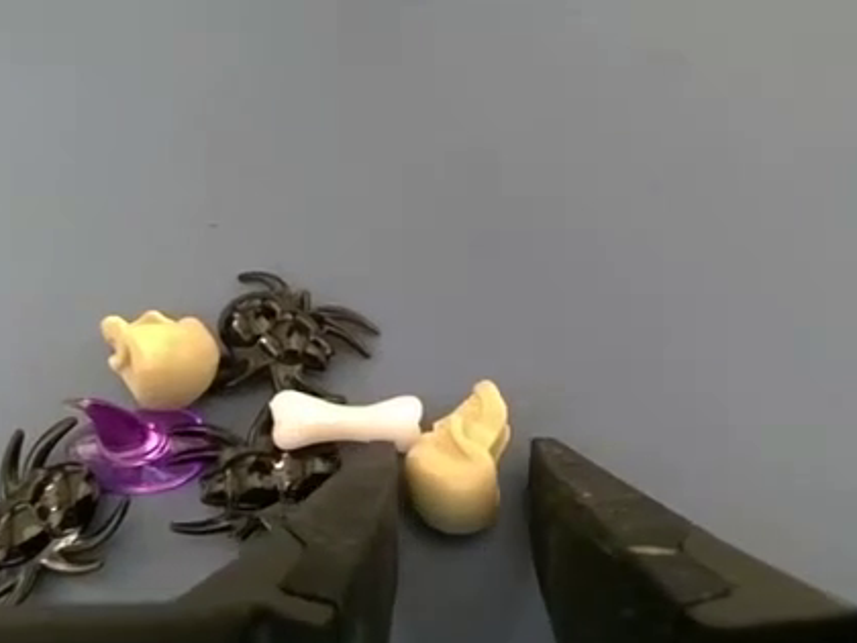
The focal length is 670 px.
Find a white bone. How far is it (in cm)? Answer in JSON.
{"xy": [347, 421], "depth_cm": 11.0}
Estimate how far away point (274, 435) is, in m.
0.11
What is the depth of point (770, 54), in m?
0.15
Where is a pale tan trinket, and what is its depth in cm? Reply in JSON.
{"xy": [456, 482], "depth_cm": 9.9}
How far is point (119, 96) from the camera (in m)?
0.15
